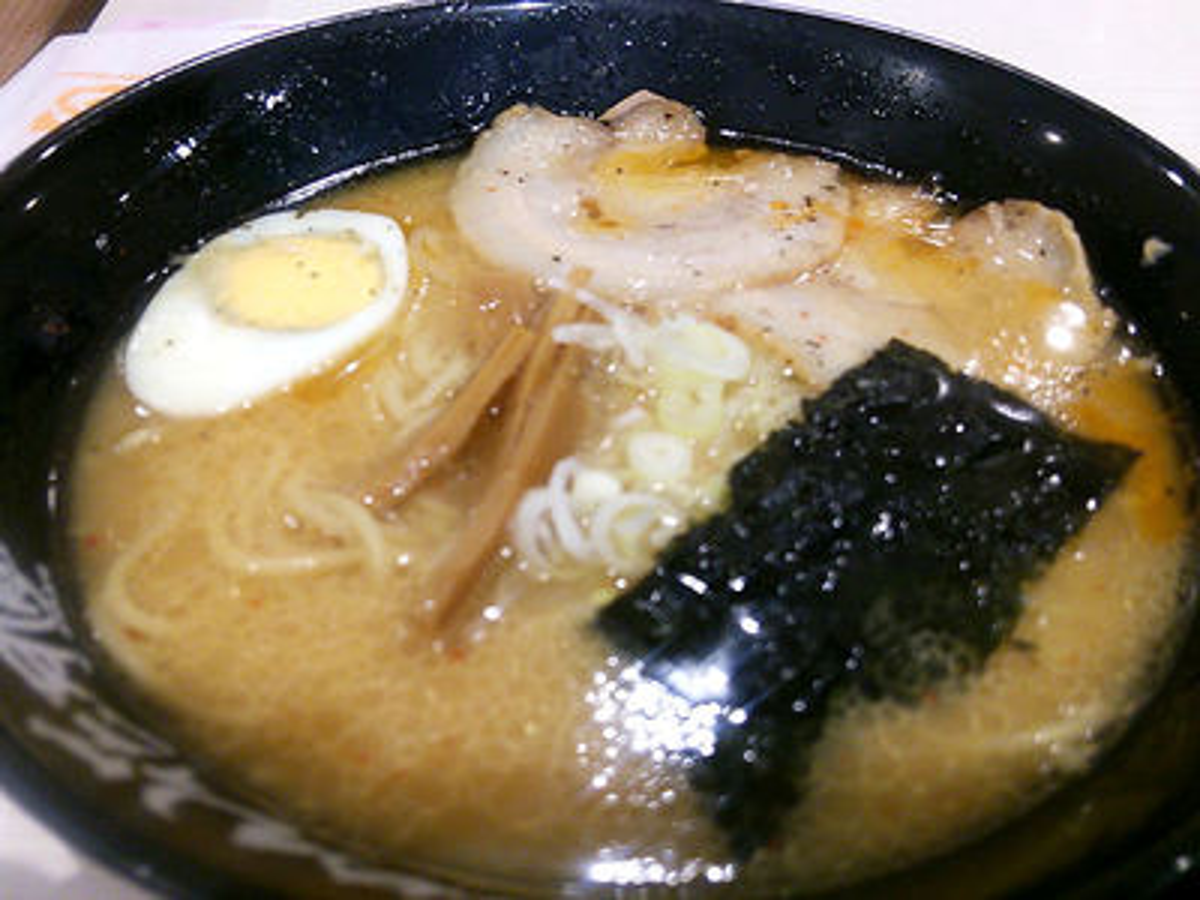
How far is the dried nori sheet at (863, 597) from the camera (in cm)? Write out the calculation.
Endpoints: (712, 819), (1129, 446)
Actual size ≈ 8.1 cm
Apparent size = √((1129 − 712)² + (819 − 446)²) = 559 px
Focal length ≈ 1040 px
Depth = focal length × actual size ÷ apparent size = 1040 × 8.1 ÷ 559 = 15.1 cm
